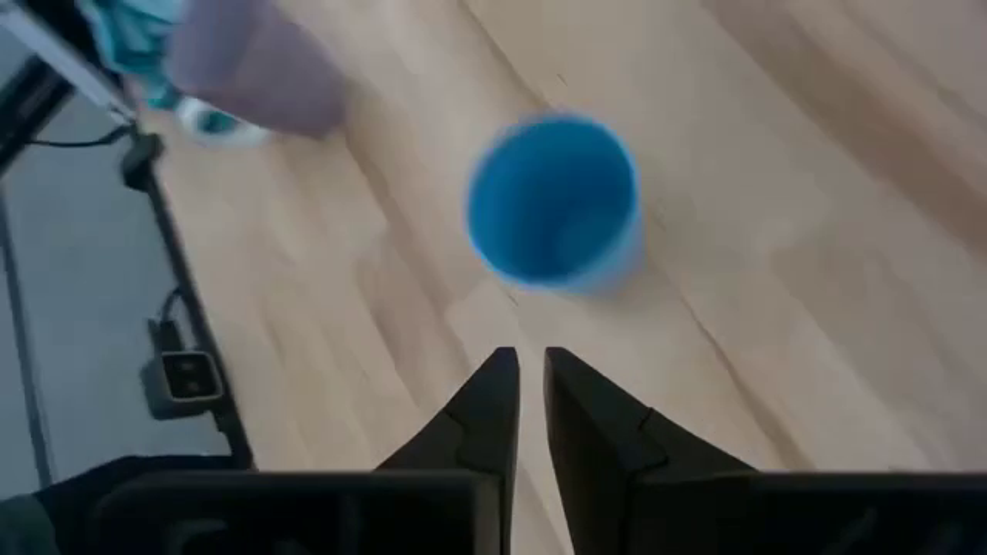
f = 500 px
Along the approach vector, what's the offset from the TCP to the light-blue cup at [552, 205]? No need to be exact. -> 200 mm
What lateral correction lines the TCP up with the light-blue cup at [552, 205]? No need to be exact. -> Right: 26 mm
